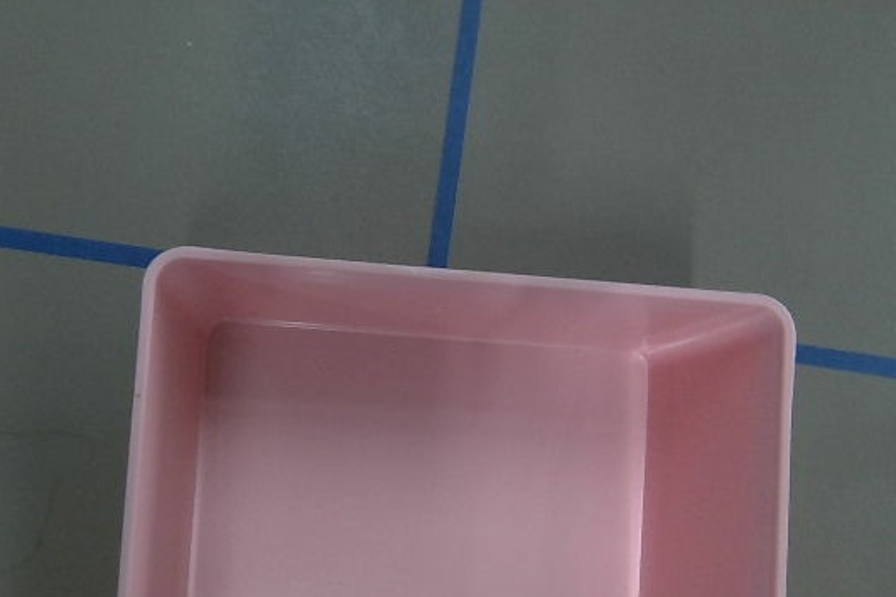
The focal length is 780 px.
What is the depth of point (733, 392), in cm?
33.0
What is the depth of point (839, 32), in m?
0.41
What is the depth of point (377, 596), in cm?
38.2
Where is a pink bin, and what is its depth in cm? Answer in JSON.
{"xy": [454, 528], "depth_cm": 38.6}
